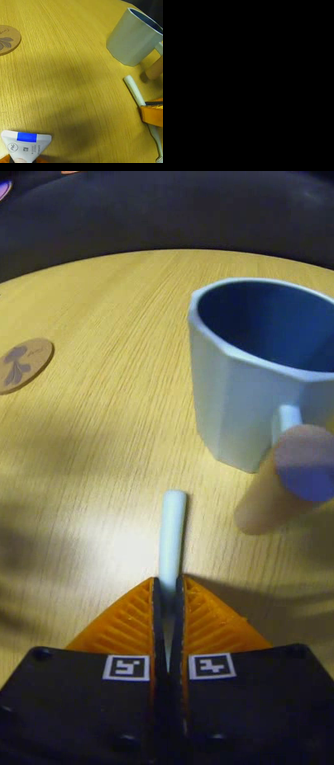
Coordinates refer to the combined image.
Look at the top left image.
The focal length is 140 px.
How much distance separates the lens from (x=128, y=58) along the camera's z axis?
0.242 meters

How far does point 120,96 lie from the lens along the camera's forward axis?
20.5 centimetres

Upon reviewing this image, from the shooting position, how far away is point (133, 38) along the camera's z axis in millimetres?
204

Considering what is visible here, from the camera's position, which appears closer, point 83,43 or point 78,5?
point 83,43

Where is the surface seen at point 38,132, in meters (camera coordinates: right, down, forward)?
(-0.044, 0.063, 0.137)

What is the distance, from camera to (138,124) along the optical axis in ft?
0.646

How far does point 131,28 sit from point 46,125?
7.79 inches

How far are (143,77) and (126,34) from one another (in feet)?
0.328

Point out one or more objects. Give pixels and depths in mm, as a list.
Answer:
- toothpaste (25, 147): 111 mm

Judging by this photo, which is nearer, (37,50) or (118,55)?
(37,50)

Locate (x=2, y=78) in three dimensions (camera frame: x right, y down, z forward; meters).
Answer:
(-0.097, -0.007, 0.155)

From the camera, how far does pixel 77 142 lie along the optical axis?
148 millimetres

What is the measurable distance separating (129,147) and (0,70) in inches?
8.47

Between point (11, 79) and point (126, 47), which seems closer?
point (11, 79)

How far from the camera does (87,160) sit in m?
0.142

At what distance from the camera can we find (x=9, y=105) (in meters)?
0.141

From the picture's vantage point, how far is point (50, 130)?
0.472 feet

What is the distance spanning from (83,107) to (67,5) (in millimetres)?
310
